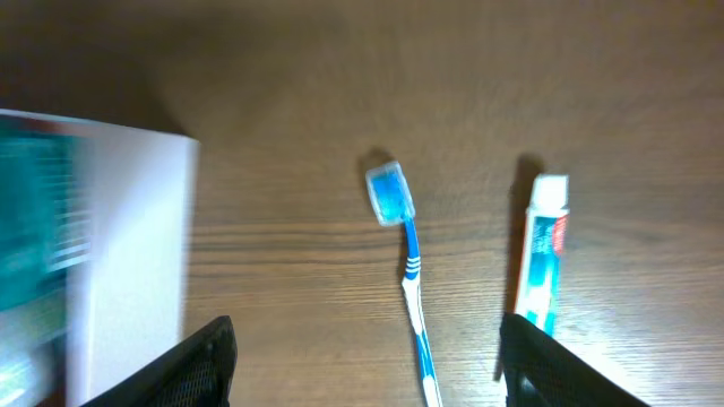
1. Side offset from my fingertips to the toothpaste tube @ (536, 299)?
right by 10.7 centimeters
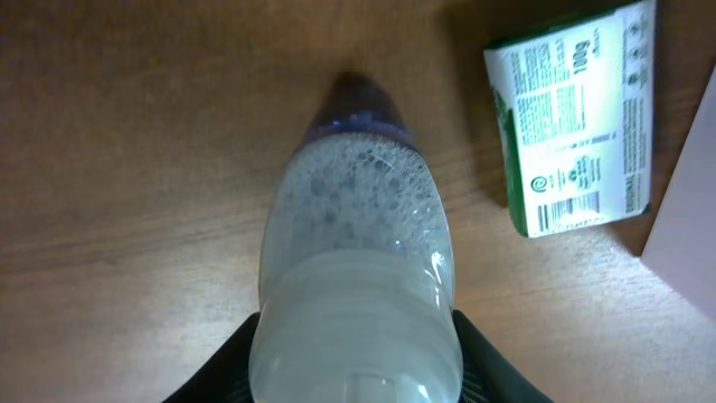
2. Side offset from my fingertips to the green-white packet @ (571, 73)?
right by 7.9 centimeters
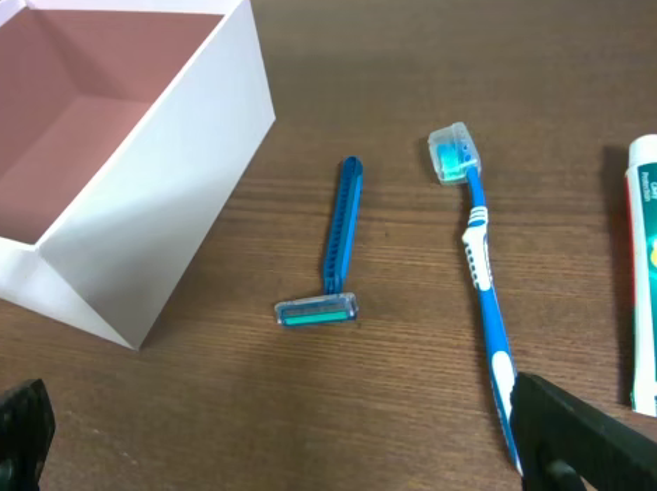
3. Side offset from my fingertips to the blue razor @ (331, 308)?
right by 2.9 centimeters
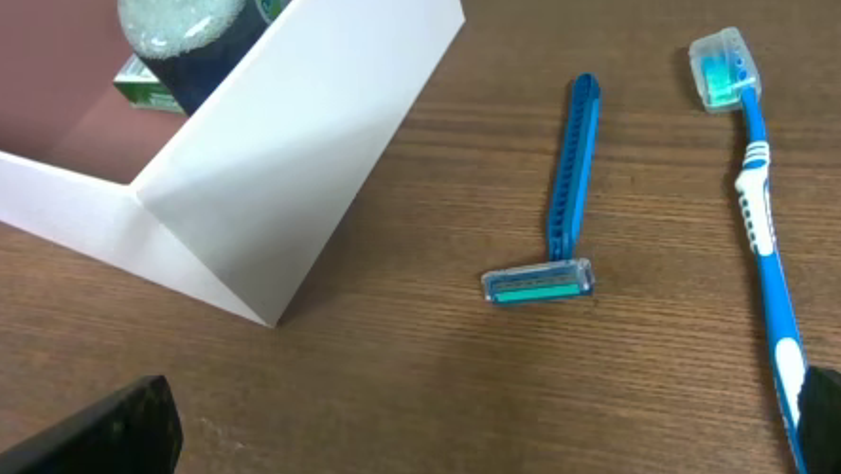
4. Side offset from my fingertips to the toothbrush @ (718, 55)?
right by 10.5 centimeters
